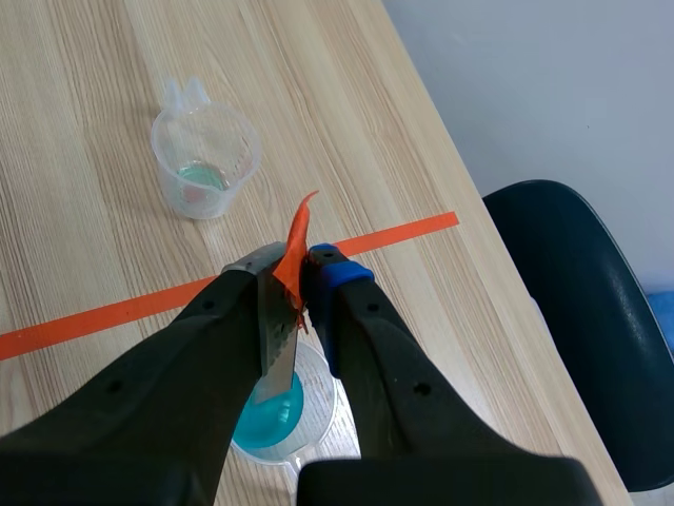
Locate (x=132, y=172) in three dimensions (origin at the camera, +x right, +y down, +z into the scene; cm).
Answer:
(-21.6, -8.0, 41.8)

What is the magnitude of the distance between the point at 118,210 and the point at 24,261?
0.290ft

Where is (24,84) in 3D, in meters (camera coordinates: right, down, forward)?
(-0.319, -0.166, 0.406)

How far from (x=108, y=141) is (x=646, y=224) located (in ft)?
4.495

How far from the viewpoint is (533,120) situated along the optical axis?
1043 millimetres

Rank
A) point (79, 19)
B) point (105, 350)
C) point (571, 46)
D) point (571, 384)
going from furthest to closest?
point (571, 46) → point (571, 384) → point (79, 19) → point (105, 350)

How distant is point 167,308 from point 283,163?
0.214 meters

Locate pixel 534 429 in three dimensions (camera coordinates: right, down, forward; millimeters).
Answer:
(239, 223, 510)

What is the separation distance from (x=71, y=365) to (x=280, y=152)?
30.7 cm

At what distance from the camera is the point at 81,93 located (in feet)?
1.400

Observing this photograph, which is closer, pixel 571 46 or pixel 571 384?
pixel 571 384

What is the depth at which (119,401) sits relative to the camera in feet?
0.201

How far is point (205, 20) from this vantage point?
525 millimetres

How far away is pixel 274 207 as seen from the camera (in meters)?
0.469

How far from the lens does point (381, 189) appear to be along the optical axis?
0.543 meters

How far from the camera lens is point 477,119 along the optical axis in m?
1.100

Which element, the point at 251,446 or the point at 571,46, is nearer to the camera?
the point at 251,446

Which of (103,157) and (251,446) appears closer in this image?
(251,446)

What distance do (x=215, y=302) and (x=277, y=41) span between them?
0.559 meters

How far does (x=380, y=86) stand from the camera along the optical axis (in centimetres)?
61.0

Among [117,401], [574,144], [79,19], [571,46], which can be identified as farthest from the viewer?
[574,144]

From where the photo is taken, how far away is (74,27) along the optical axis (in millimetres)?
448

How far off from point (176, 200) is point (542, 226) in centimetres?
49.8
